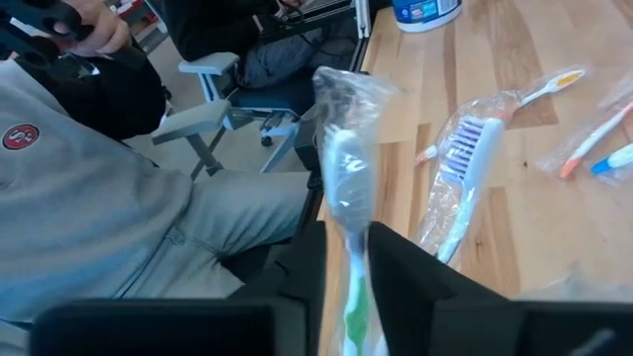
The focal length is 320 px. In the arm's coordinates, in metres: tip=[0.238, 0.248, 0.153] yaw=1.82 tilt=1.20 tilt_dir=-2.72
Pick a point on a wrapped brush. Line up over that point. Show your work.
Wrapped brush: at (345, 188)
Where the gripper would land: (347, 233)
Gap right in the image ≈ 0.005 m
Gap up in the image ≈ 0.005 m
Image right, in the arm's axes = (cos(yaw), sin(yaw)) = (cos(1.82), sin(1.82)) = (-0.247, 0.969)
Image up, in the arm's axes = (-sin(yaw), cos(yaw)) = (-0.969, -0.247)
Move = gap right × image right + gap up × image up = 0.005 × (-0.247, 0.969) + 0.005 × (-0.969, -0.247) = (-0.006, 0.004) m
New position = tip + move = (0.238, 0.248) + (-0.006, 0.004) = (0.232, 0.252) m
Length of the move = √((-0.006)² + 0.004²) = 0.007 m
Already lined up (within 0.02 m)? 0.007 < 0.02, so yes
